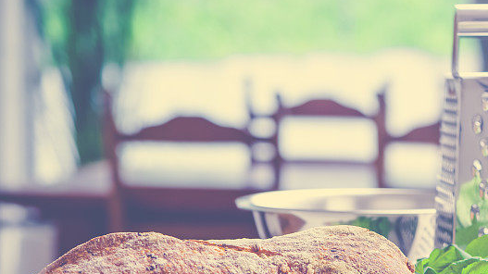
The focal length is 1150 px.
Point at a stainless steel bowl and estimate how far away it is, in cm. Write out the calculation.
Position in the image: (349, 209)
Endpoints: (236, 204), (434, 220)
Apparent size = sqrt((434 - 236)^2 + (220 - 204)^2) = 199 px
Real size: about 16.2 cm
Distance = focal length * real size / apparent size = 1150 * 16.2 / 199 = 93.6 cm
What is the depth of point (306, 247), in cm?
80.1
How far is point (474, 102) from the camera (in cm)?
94.8
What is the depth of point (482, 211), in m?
0.941
